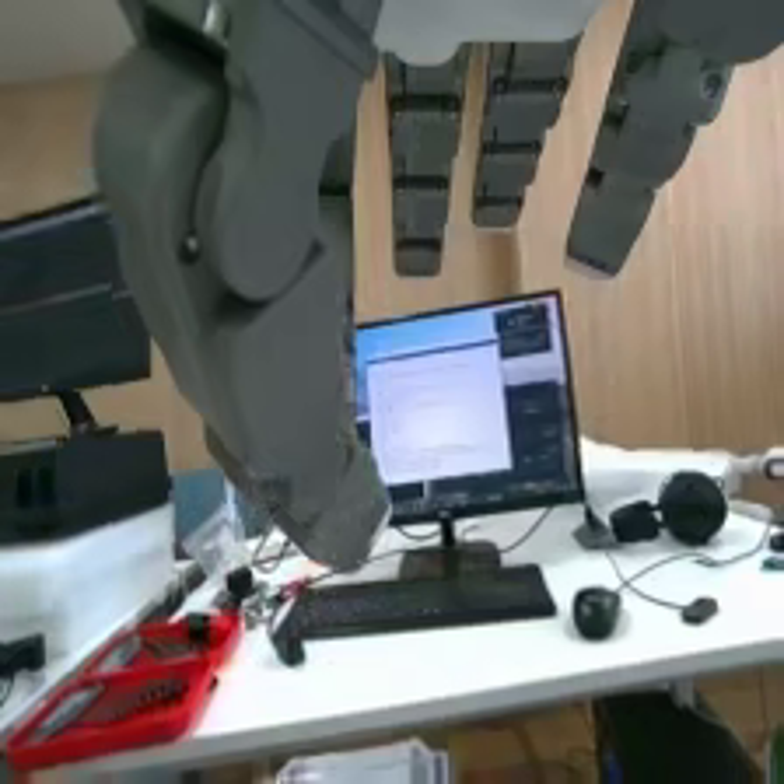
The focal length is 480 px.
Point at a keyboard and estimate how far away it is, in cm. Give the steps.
Pixel: (519, 593)
Edges: (291, 615), (549, 591)
Size in the image = √((549 − 291)² + (615 − 591)²) = 259 px
Real size ≈ 43.0 cm
Distance = focal length × real size / size in the image = 480 × 43.0 / 259 = 79.7 cm
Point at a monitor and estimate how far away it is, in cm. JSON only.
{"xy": [463, 411], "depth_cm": 97.2}
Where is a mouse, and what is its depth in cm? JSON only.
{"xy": [593, 610], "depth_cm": 65.1}
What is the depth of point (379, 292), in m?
2.64
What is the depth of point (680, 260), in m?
2.63
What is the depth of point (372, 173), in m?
2.66
